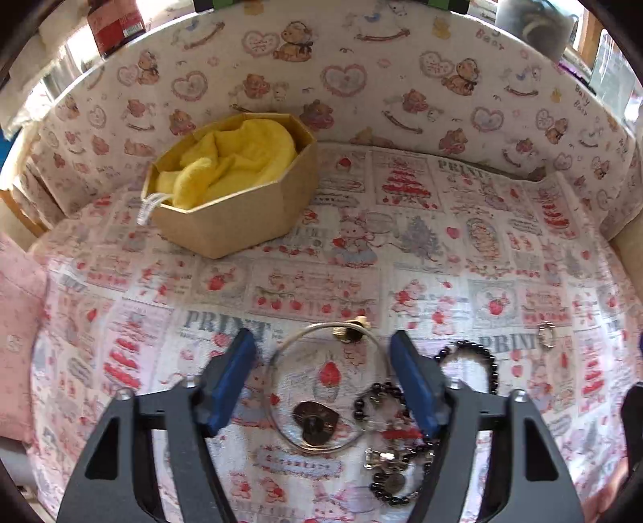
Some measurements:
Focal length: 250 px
Between the surface at (x=187, y=366) and the surface at (x=239, y=120), the one that lies farther from the camera is the surface at (x=239, y=120).
In camera coordinates, the surface at (x=431, y=314) has a depth of 0.130 meters.
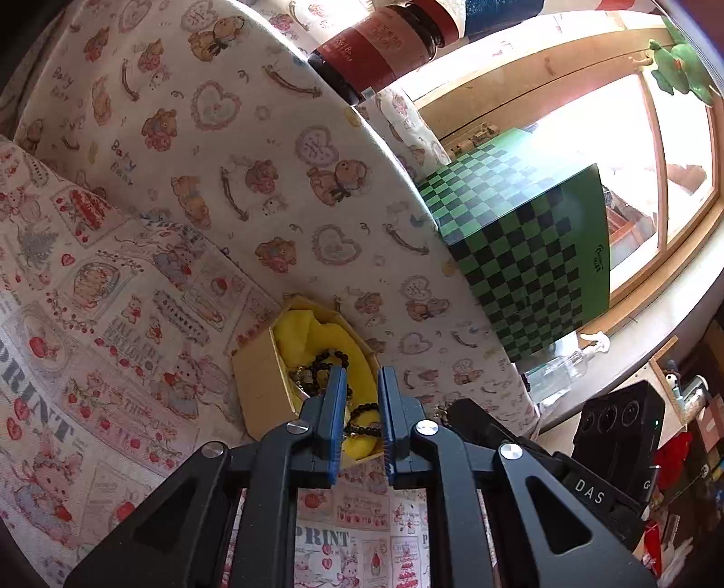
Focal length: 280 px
Between the surface at (x=434, y=254) and the surface at (x=323, y=118), the one that lies farther from the camera is the surface at (x=434, y=254).
In camera coordinates, the surface at (x=202, y=173) has a depth of 0.153 meters.
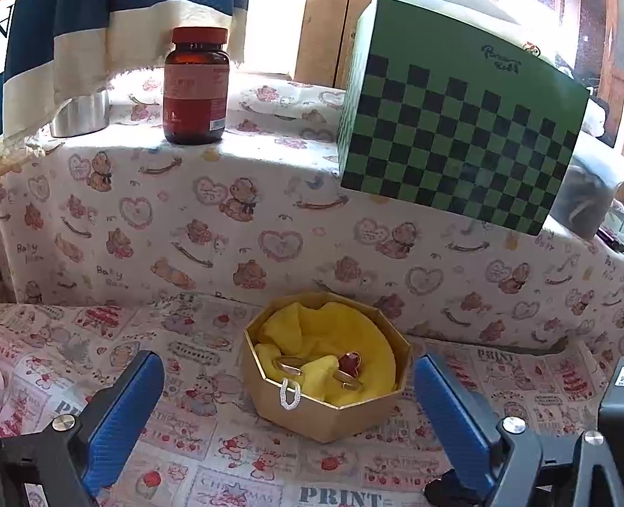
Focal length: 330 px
Between the surface at (x=248, y=302) and the surface at (x=403, y=73), the one that lies farther from the camera is the surface at (x=248, y=302).
In camera coordinates, the surface at (x=518, y=91) has a depth of 0.170 meters.
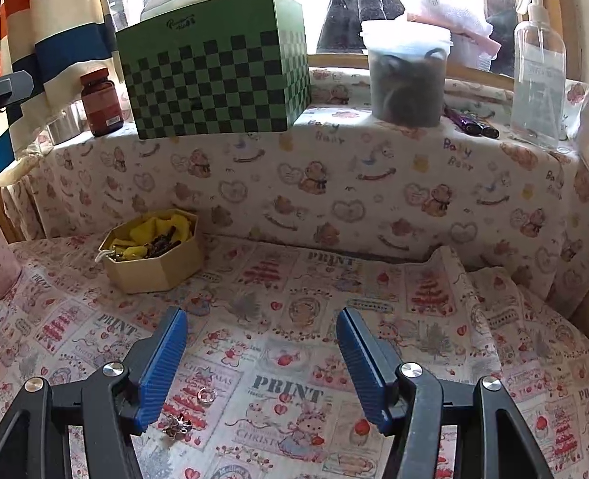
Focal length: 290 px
Between the surface at (x=150, y=441) and the surface at (x=186, y=248), the one that lies farther from the camera is the surface at (x=186, y=248).
In camera coordinates, the surface at (x=291, y=24) has a depth of 0.226 meters.
